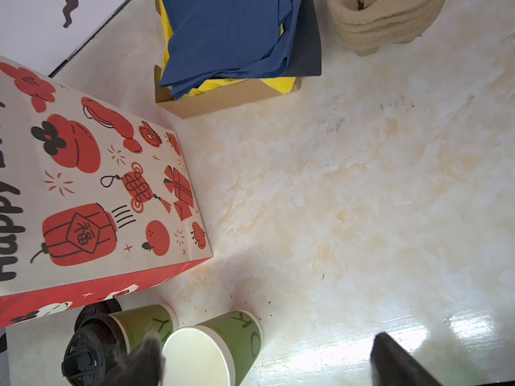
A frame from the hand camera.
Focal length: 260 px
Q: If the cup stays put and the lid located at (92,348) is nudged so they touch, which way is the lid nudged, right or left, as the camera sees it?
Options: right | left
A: right
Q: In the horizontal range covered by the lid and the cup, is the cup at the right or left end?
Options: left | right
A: right
